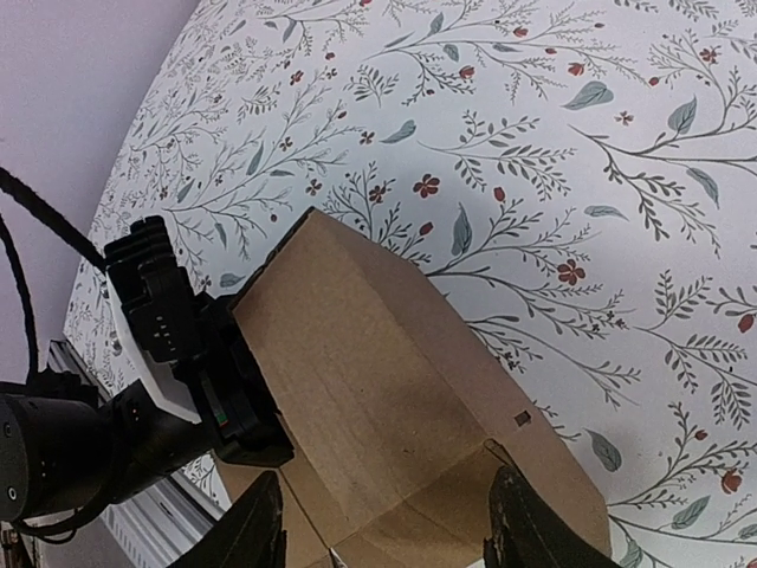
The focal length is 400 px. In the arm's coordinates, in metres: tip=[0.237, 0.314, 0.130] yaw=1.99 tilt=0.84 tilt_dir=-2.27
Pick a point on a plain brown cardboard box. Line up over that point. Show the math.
Plain brown cardboard box: at (398, 407)
Going straight down, the gripper lands at: (417, 475)
Gap right in the picture ~ -0.006 m
Gap up in the picture ~ 0.021 m
Picture right, in the arm's axes = (cos(yaw), sin(yaw)) = (cos(1.99), sin(1.99)) = (-0.407, 0.913)
Picture up, in the arm's axes = (-sin(yaw), cos(yaw)) = (-0.913, -0.407)
Move = gap right * picture right + gap up * picture up = -0.006 * (-0.407, 0.913) + 0.021 * (-0.913, -0.407) = (-0.017, -0.014) m
Target = tip + move = (0.237, 0.314) + (-0.017, -0.014) = (0.220, 0.300) m
Length of the move = sqrt((-0.017)**2 + (-0.014)**2) = 0.022 m
Lined up before moving (within 0.02 m)? 0.022 >= 0.02, so no
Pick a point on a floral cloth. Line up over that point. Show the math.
Floral cloth: at (550, 153)
Going straight down, the gripper lands at: (417, 475)
Gap right in the picture ~ 0.057 m
Gap up in the picture ~ 0.157 m
Picture right, in the arm's axes = (cos(yaw), sin(yaw)) = (cos(1.99), sin(1.99)) = (-0.407, 0.913)
Picture up, in the arm's axes = (-sin(yaw), cos(yaw)) = (-0.913, -0.407)
Move = gap right * picture right + gap up * picture up = 0.057 * (-0.407, 0.913) + 0.157 * (-0.913, -0.407) = (-0.167, -0.012) m
Target = tip + move = (0.237, 0.314) + (-0.167, -0.012) = (0.070, 0.302) m
Length of the move = sqrt((-0.167)**2 + (-0.012)**2) = 0.167 m
Lined up before moving (within 0.02 m)? 0.167 >= 0.02, so no
